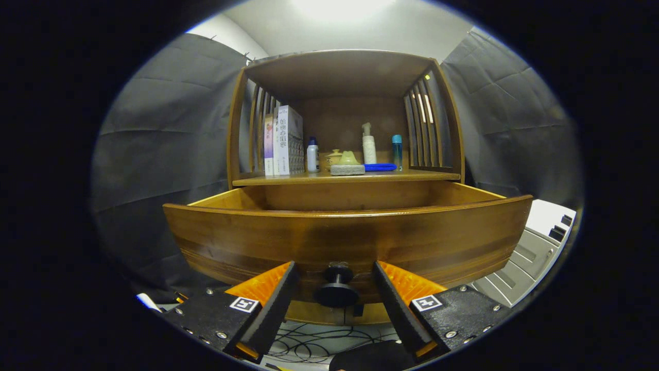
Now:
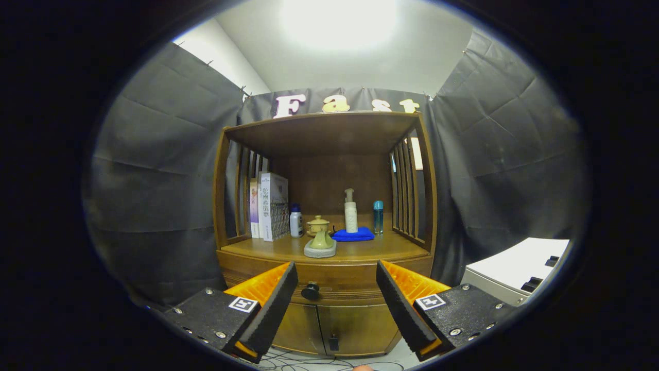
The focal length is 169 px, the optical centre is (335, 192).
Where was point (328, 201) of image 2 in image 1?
[345, 137]
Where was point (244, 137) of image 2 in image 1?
[260, 75]
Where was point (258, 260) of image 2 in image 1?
[274, 185]
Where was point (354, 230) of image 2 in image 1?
[373, 162]
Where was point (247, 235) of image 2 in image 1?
[261, 172]
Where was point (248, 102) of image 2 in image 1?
[252, 65]
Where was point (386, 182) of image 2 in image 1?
[402, 123]
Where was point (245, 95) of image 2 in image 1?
[248, 60]
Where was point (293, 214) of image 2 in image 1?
[310, 147]
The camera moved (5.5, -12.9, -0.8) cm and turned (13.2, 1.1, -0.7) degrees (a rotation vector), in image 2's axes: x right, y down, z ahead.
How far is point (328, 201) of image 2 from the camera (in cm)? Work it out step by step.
Match in image 1: (345, 137)
Lens distortion: too large to triangulate
Depth by eye: about 68.8 cm
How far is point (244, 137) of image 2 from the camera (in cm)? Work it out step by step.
Match in image 1: (260, 75)
Lens distortion: too large to triangulate
Depth by eye: about 44.8 cm
